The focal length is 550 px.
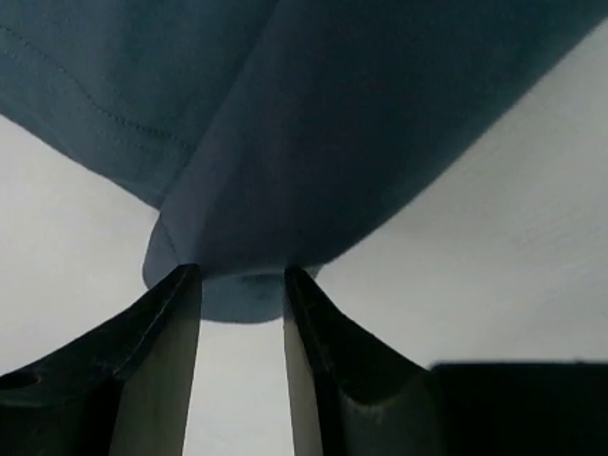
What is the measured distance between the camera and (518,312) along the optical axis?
178 mm

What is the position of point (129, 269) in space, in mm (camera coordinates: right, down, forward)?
(-66, 16, 205)

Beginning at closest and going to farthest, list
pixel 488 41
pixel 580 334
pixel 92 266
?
pixel 488 41, pixel 580 334, pixel 92 266

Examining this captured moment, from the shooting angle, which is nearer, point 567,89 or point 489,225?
point 567,89

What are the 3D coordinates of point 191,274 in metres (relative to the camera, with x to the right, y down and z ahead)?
(-0.028, 0.011, 0.136)

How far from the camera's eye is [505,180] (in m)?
0.146

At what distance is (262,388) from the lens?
0.243 m

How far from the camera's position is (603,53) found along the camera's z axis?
0.393 ft

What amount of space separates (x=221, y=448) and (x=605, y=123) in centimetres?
24.4

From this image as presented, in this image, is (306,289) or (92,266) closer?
(306,289)

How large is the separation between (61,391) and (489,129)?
0.368ft

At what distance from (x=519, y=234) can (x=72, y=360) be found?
4.82 inches

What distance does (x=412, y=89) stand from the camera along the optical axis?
0.131 metres

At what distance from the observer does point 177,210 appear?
16.7 centimetres

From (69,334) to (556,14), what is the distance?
227 millimetres

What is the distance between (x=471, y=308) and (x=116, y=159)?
0.120m

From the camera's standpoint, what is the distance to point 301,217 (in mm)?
155

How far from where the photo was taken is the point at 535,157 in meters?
0.140

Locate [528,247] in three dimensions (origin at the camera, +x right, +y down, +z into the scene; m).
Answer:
(0.063, 0.005, 0.160)

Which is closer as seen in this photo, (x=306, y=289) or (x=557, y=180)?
(x=306, y=289)

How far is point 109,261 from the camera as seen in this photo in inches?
8.05

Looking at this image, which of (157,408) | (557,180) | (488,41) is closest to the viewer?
(157,408)

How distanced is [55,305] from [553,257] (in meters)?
0.194
